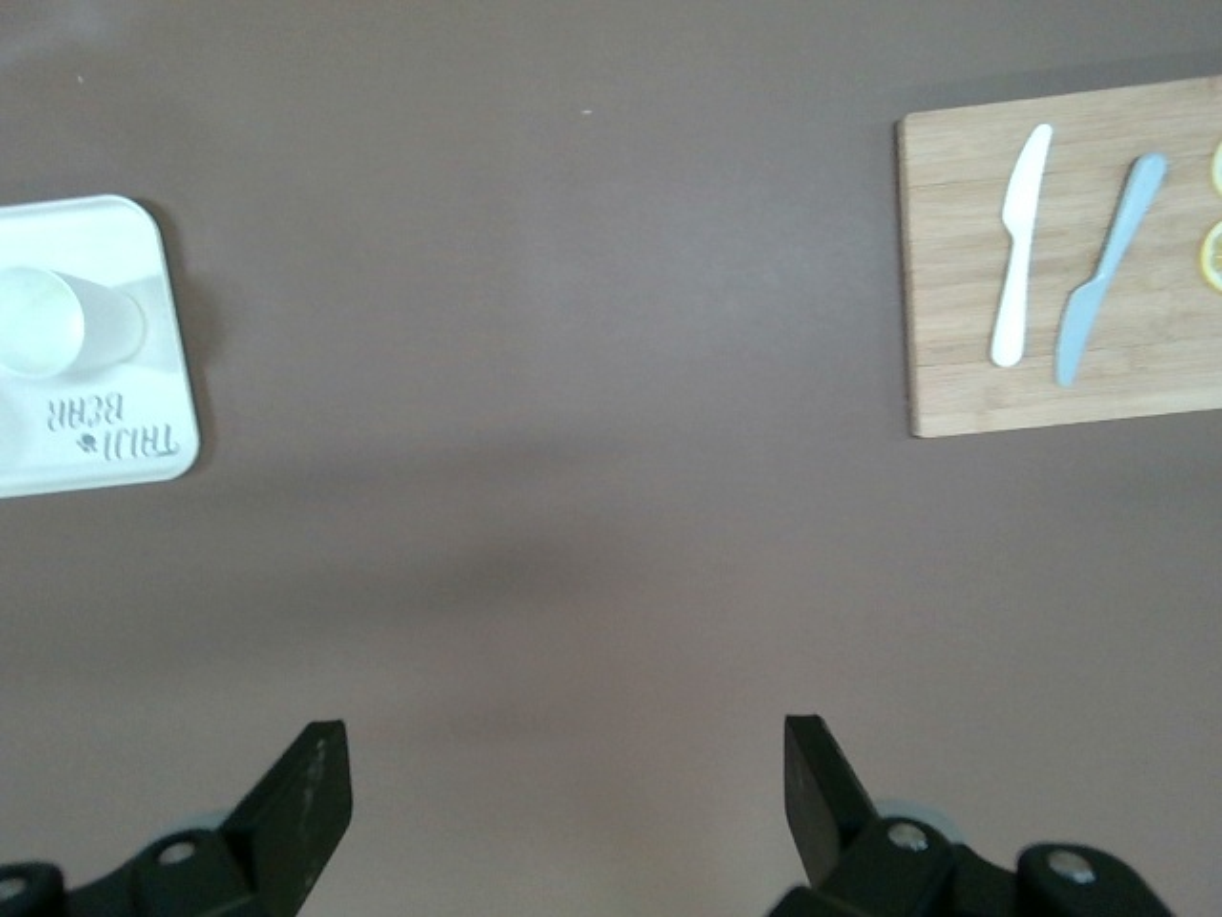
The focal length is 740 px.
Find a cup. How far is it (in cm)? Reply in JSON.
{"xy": [41, 335], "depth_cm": 54.7}
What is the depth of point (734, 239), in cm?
55.9
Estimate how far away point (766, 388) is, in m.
0.575
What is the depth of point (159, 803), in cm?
63.9
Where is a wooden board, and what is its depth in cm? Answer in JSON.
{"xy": [1152, 362], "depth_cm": 55.6}
